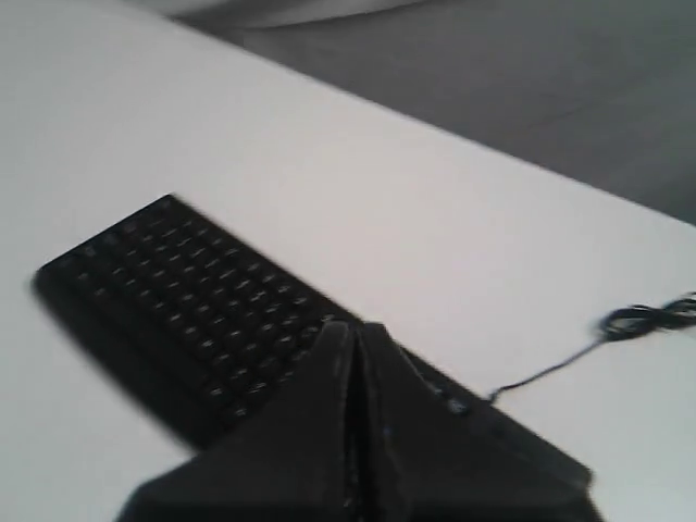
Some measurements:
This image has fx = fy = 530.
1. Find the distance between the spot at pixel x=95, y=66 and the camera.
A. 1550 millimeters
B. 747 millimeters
B. 747 millimeters
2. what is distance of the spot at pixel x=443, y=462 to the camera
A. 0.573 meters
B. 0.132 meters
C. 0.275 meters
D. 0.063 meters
D. 0.063 meters
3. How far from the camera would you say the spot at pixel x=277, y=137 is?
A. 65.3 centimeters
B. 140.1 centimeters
A. 65.3 centimeters
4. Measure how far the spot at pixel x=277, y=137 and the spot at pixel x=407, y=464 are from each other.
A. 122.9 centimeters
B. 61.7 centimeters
B. 61.7 centimeters
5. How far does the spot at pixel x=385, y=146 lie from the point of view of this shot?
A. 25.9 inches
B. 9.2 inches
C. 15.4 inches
A. 25.9 inches
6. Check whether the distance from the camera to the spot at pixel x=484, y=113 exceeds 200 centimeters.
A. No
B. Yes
A. No
